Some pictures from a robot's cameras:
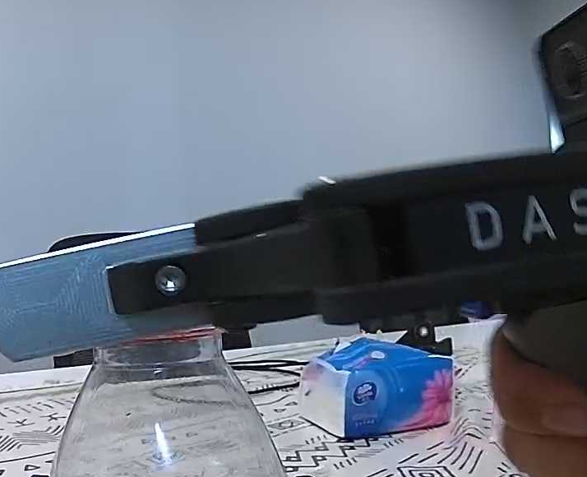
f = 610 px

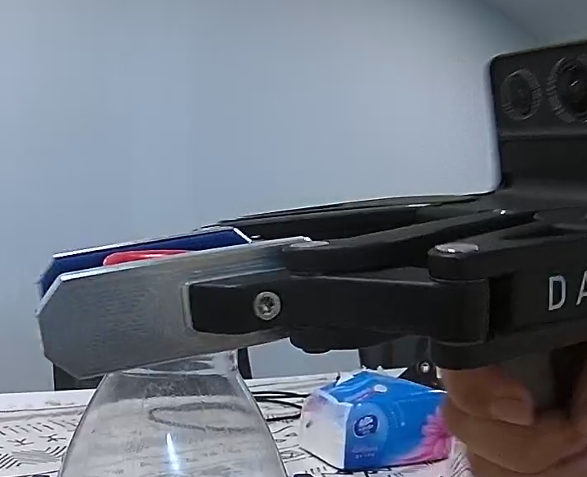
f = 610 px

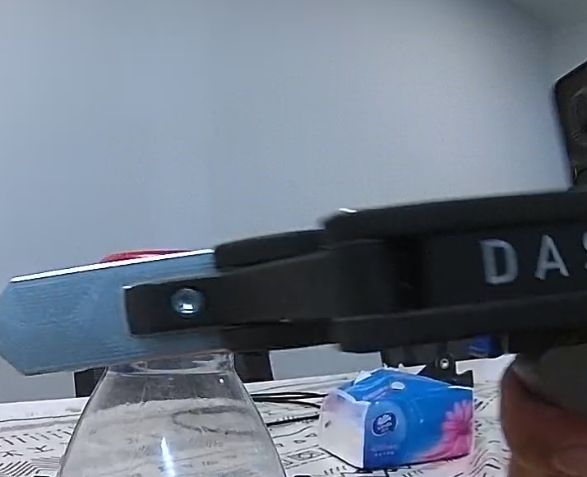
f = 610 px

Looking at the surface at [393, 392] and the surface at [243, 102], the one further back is the surface at [243, 102].
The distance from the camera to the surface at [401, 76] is 2.81 m.
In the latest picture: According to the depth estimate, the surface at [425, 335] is 0.09 m from the camera.
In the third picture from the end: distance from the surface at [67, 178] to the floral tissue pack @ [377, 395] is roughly 1.48 m
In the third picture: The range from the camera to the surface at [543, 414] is 0.15 m.
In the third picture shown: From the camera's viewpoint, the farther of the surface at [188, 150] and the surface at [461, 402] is the surface at [188, 150].
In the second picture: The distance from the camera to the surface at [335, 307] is 0.11 m.
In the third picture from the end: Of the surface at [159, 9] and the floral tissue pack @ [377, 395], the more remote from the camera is the surface at [159, 9].
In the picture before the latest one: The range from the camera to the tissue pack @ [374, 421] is 0.60 m.
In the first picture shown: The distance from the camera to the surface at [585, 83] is 0.18 m.
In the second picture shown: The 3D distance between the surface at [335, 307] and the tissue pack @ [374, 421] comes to 0.52 m.
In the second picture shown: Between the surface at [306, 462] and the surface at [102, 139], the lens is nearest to the surface at [306, 462].
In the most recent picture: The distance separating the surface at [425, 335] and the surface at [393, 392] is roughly 0.55 m.
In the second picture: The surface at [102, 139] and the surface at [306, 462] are 1.54 m apart.
